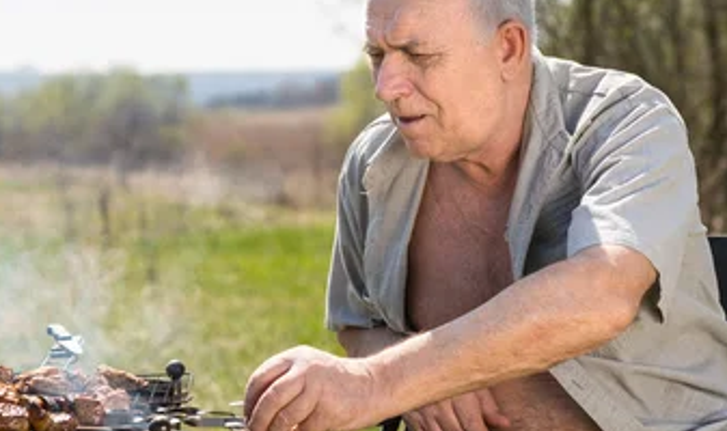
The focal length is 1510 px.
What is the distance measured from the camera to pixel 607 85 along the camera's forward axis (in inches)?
108

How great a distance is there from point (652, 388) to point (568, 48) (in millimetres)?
11519

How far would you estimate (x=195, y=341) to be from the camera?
29.5 ft

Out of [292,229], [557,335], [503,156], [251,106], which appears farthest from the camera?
[251,106]

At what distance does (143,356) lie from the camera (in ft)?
25.8

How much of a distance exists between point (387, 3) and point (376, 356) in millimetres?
598

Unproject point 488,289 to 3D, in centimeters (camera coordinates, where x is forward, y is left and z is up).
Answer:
(282, -23, -14)

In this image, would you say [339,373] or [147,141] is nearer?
[339,373]

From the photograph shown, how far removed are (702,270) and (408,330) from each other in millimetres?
550

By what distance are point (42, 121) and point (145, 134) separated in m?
2.46

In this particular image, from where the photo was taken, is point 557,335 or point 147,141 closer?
point 557,335

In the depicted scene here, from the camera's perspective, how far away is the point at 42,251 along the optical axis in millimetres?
13034

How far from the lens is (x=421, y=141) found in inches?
103

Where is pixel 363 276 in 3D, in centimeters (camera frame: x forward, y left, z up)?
(297, 0, -12)

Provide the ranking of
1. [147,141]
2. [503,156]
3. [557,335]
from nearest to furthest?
[557,335] < [503,156] < [147,141]

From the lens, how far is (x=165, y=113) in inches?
988

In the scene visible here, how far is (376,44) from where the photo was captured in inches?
101

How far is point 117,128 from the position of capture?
23.4 metres

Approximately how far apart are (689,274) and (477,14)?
60cm

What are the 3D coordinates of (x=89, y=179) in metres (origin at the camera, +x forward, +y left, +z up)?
(18.66, 3.41, 0.44)

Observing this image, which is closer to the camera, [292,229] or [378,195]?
[378,195]

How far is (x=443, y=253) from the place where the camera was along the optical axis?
2864 mm

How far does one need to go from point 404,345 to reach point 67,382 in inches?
25.5
